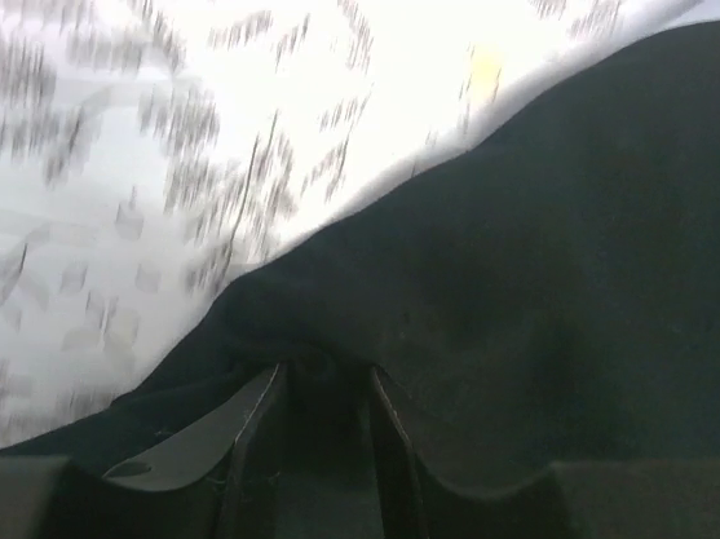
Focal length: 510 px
Should you shift left or right to be lined up with the fabric @ 129,151? Tell me briefly. Hmm, left.
Moving forward 4 cm along where it's aimed, does the hand stay short of the fabric @ 129,151? No
